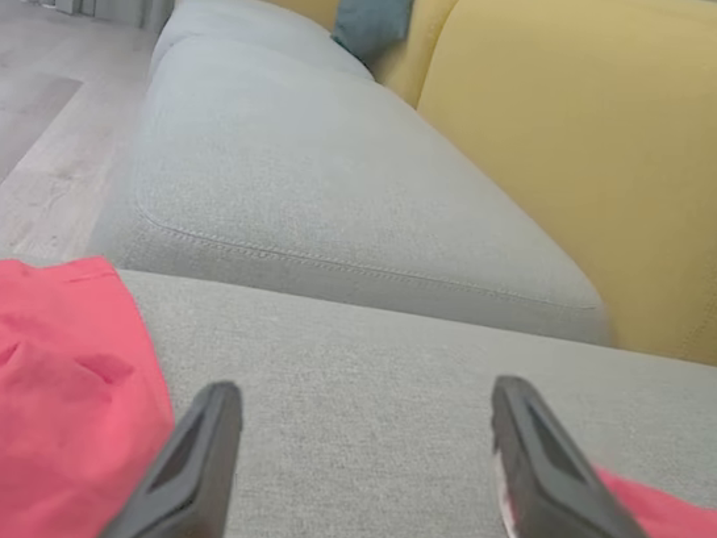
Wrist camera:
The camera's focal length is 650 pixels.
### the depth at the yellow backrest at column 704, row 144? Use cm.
approx. 71.6cm

